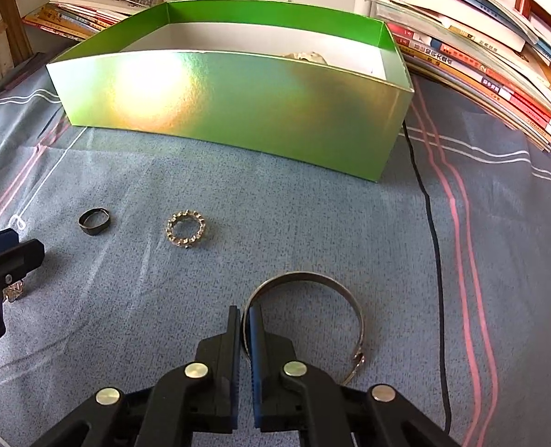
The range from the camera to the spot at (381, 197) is 7.0 inches.
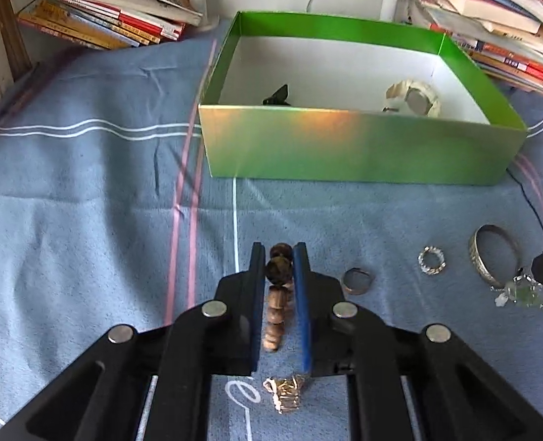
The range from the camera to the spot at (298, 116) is 7.5 inches.
